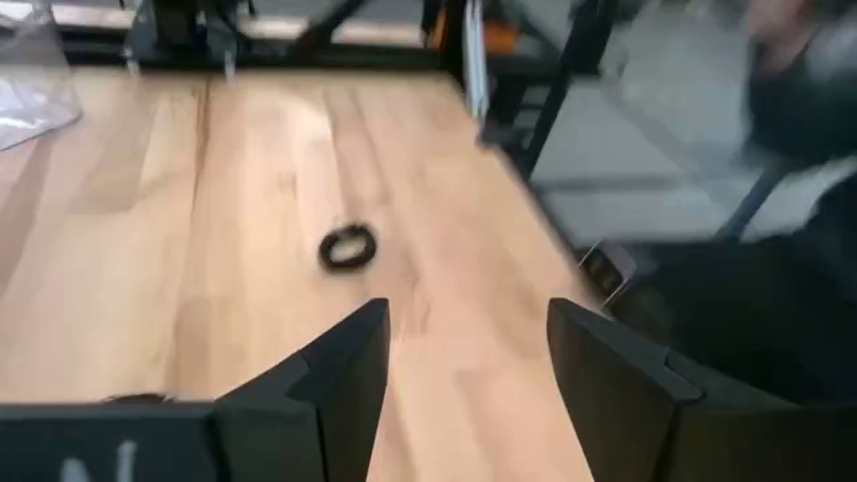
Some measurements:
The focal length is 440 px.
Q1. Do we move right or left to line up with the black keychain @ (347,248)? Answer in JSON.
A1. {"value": "left"}

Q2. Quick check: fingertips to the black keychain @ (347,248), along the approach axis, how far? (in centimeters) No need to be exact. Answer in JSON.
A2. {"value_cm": 26}

